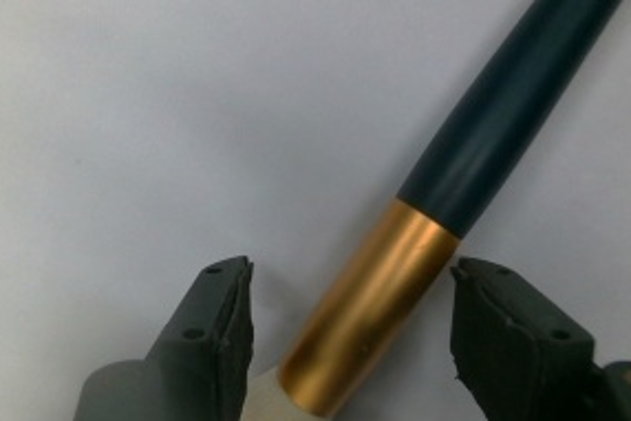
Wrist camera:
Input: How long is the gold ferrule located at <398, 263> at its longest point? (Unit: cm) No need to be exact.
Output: 5
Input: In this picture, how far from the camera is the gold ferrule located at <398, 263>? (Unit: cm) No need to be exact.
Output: 10
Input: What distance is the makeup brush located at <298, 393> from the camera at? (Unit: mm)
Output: 101
